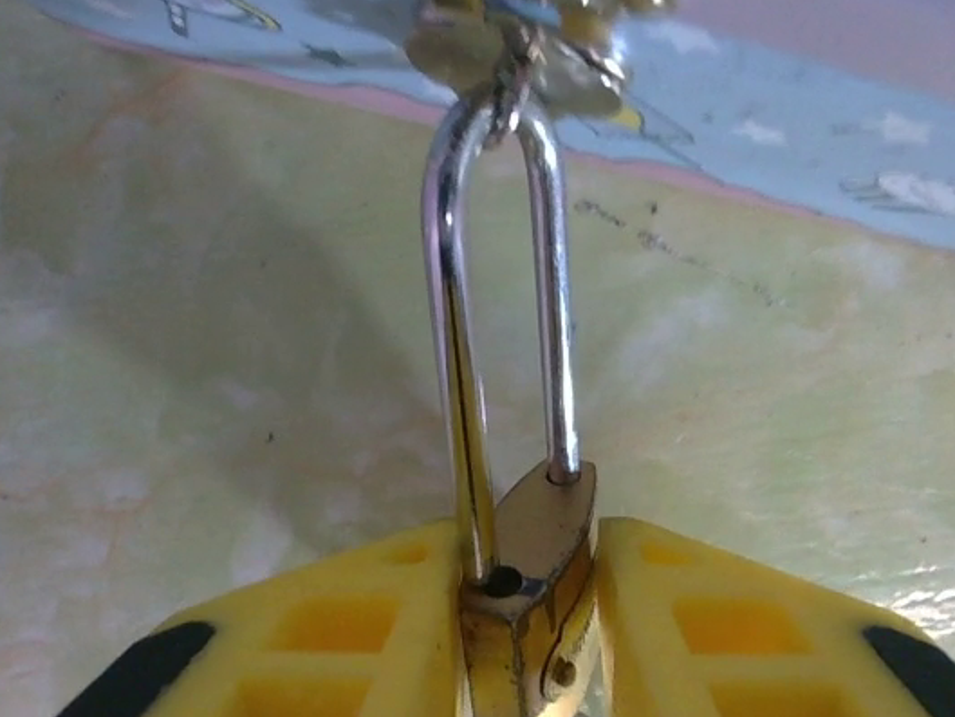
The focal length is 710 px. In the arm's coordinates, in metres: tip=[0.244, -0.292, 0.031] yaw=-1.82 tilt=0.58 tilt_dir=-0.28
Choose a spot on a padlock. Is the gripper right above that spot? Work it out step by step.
Padlock: pixel (540, 528)
Going straight down, the gripper lands at: (533, 510)
Gap right in the image ~ 0.001 m
Gap up in the image ~ 0.000 m
Image right, in the arm's axes = (cos(yaw), sin(yaw)) = (cos(-1.82), sin(-1.82)) = (-0.247, -0.969)
Image up, in the arm's axes = (-sin(yaw), cos(yaw)) = (0.969, -0.247)
Move = gap right * image right + gap up * image up = 0.001 * (-0.247, -0.969) + 0.000 * (0.969, -0.247) = (0.000, -0.001) m
Target = tip + move = (0.244, -0.292) + (0.000, -0.001) = (0.244, -0.293) m
Length of the move = sqrt(0.000**2 + (-0.001)**2) = 0.001 m
Lined up (within 0.02 m)? 0.001 < 0.02, so yes
